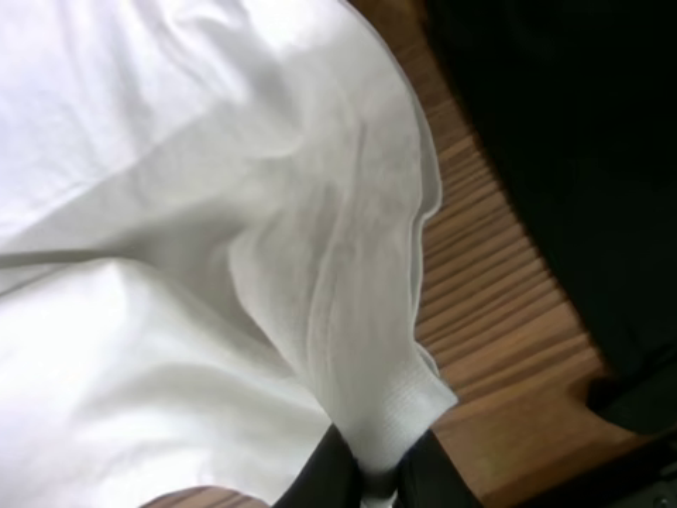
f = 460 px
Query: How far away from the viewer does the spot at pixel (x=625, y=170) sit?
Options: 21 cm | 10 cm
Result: 21 cm
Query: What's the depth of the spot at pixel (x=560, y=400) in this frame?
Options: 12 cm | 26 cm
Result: 26 cm
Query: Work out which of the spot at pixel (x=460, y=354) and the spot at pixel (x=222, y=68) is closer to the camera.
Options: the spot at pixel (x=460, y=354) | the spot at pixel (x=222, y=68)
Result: the spot at pixel (x=222, y=68)
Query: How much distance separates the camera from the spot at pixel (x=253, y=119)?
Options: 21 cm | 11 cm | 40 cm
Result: 21 cm
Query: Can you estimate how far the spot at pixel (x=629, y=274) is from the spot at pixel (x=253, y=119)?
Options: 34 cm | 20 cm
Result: 20 cm
